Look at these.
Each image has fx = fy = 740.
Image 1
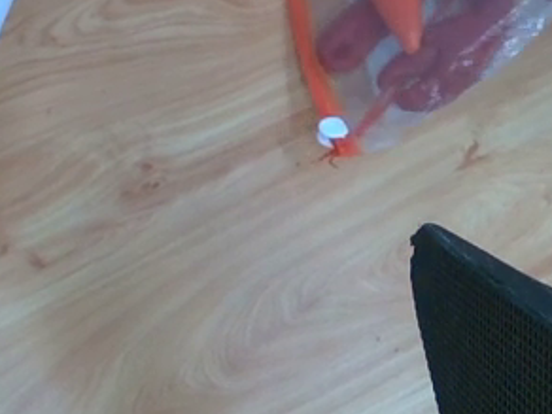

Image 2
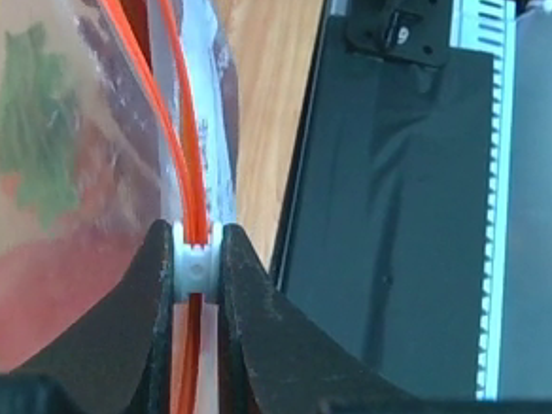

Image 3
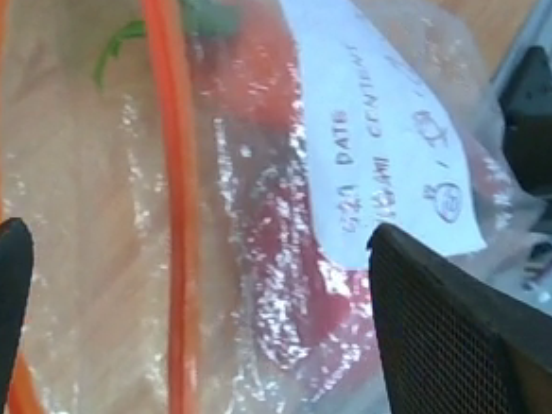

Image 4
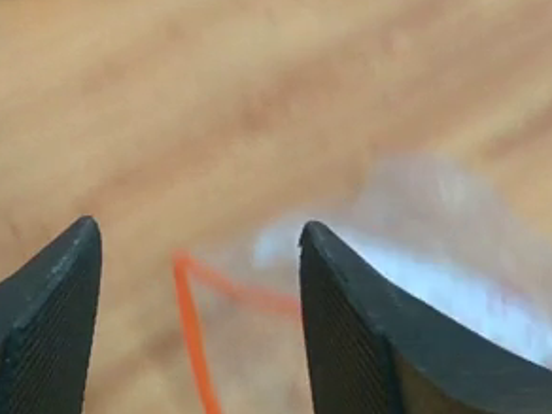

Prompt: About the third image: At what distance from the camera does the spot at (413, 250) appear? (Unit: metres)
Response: 0.131

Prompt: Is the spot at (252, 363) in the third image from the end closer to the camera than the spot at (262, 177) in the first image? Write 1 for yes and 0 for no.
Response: 1

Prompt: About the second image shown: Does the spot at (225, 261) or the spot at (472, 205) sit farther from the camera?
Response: spot at (472, 205)

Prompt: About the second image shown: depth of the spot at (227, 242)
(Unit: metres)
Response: 0.131

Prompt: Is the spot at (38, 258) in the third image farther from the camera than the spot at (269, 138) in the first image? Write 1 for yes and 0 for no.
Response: 0

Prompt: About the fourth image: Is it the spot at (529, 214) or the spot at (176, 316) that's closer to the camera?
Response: spot at (176, 316)

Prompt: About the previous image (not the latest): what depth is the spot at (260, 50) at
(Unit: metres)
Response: 0.171

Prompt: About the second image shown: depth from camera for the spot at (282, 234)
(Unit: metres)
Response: 0.444

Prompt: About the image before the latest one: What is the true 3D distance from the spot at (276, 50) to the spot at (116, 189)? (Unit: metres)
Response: 0.119

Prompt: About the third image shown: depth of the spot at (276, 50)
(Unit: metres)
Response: 0.170

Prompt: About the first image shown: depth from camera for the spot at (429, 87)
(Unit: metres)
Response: 0.401

